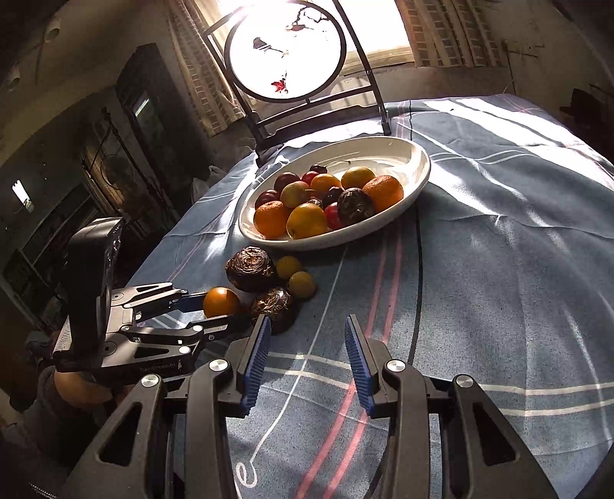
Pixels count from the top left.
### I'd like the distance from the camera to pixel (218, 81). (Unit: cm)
The estimated depth of pixel (218, 81) from the camera is 98.9 cm.

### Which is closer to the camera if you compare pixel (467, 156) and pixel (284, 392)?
Between pixel (467, 156) and pixel (284, 392), the one closer to the camera is pixel (284, 392).

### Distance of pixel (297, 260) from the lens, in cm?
Pixel (297, 260) is at a depth of 22.0 cm.

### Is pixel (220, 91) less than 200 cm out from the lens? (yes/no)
Yes

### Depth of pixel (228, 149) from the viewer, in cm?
Along the camera's viewing axis, pixel (228, 149) is 141.9 cm out.

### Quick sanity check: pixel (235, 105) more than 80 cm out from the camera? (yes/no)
Yes

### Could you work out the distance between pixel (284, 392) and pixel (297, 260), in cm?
A straight line from pixel (284, 392) to pixel (297, 260) would be 11.9 cm long.

